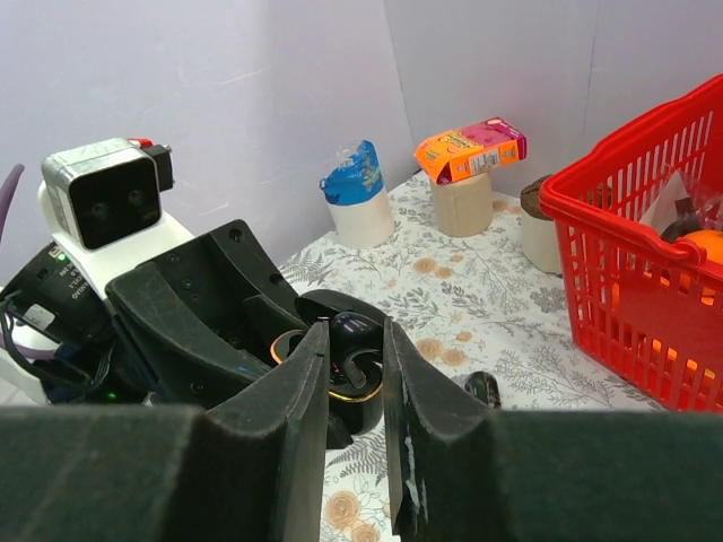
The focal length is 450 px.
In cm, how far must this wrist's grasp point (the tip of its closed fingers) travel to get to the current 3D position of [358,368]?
2.3

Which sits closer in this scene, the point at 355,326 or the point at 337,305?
the point at 355,326

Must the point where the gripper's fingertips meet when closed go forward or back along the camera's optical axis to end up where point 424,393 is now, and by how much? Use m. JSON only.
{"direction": "back", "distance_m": 0.063}

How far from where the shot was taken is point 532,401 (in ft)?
1.74

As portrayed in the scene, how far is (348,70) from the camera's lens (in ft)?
2.84

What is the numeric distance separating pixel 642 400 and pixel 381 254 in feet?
1.53

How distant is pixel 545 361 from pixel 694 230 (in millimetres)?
254

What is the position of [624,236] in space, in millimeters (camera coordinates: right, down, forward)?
(219, -33, 368)

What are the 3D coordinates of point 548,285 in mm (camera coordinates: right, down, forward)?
(278, 14, 659)

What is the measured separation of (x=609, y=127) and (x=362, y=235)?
17.08 inches

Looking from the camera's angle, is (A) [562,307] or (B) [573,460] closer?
(B) [573,460]

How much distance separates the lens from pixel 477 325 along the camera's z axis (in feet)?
2.09

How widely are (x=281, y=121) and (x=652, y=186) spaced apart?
0.61 meters

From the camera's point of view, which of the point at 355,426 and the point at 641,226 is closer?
the point at 355,426

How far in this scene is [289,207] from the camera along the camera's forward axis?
905 millimetres

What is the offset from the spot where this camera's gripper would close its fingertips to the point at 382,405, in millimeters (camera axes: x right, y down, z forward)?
(9, 32, 25)

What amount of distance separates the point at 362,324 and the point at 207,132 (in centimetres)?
70.6

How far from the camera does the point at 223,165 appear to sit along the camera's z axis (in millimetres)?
787

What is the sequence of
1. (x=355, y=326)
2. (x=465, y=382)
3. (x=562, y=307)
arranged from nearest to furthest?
(x=355, y=326) → (x=465, y=382) → (x=562, y=307)

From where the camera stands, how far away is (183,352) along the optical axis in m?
0.19

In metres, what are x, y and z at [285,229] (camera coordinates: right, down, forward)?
(-0.159, -0.096, 0.920)

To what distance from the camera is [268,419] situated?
0.07m

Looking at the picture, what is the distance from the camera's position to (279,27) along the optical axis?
75.2 centimetres

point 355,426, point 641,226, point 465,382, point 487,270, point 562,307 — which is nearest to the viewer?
point 355,426

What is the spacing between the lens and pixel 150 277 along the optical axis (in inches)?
7.79

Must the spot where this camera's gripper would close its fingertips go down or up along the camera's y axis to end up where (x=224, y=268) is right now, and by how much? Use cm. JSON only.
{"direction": "up", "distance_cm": 2.3}

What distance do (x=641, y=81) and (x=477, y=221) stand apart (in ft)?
1.01
